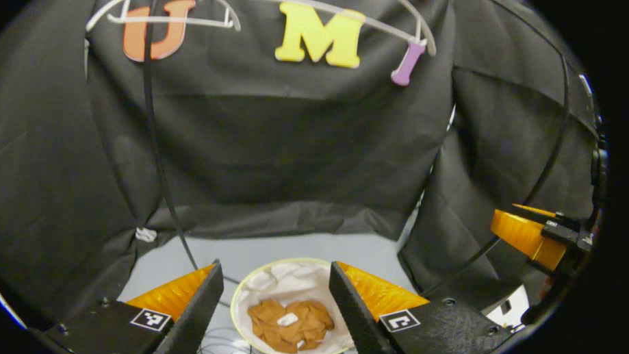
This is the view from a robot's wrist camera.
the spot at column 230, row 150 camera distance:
0.778 meters
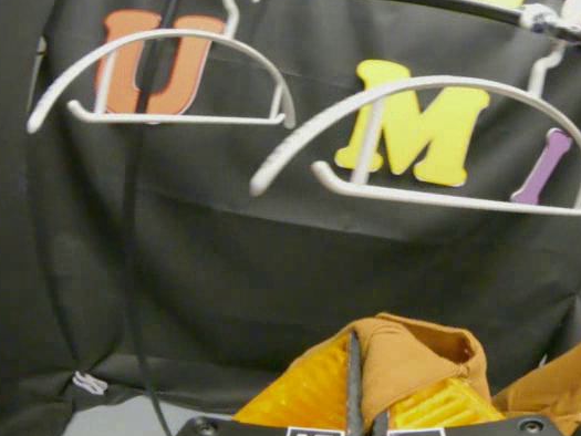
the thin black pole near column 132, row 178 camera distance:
0.386 meters
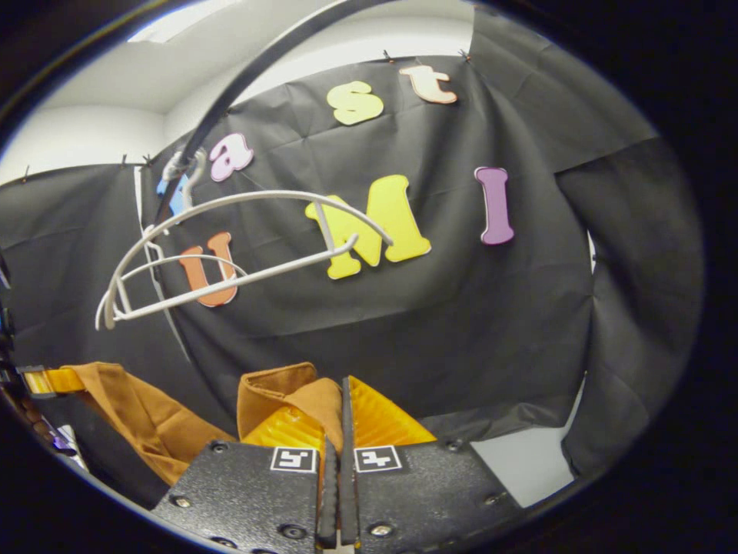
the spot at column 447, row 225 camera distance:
0.736 meters
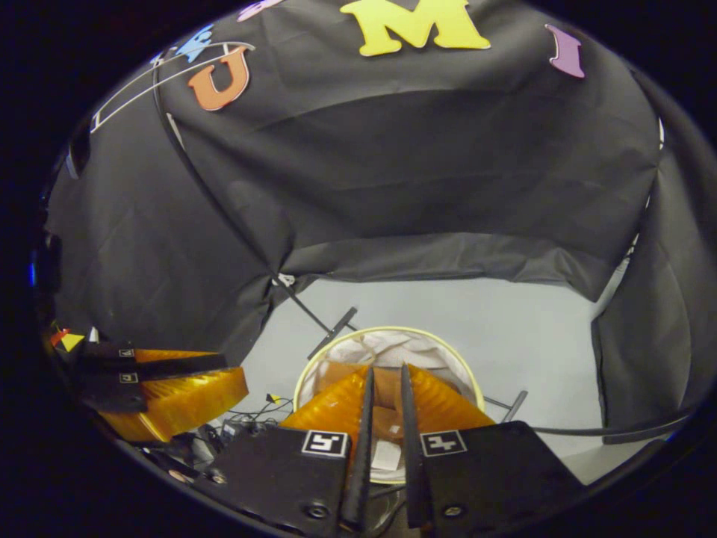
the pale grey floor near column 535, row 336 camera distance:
0.718 meters
